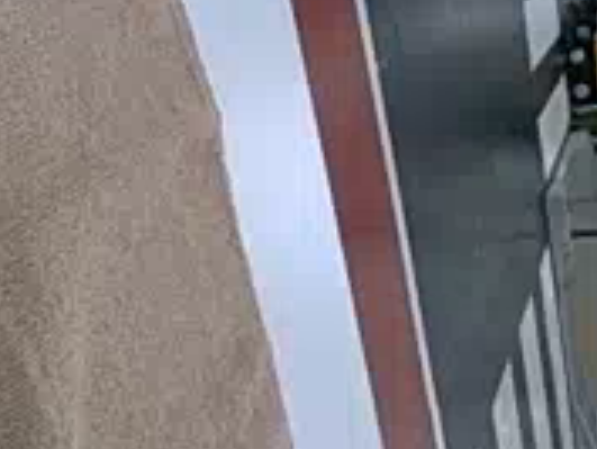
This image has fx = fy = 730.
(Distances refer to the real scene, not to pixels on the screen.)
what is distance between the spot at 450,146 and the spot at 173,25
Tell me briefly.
That's roughly 3.82 m.

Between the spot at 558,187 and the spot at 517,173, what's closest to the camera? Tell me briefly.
The spot at 517,173 sits closer.

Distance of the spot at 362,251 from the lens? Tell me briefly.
The camera is 2.84 m from the spot at 362,251.

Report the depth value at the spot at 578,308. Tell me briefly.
The depth is 7.30 m.

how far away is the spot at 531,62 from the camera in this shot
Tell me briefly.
I'd say 6.32 m.

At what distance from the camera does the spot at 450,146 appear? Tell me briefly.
That's 4.04 m.

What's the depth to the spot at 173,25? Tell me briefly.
About 0.33 m.

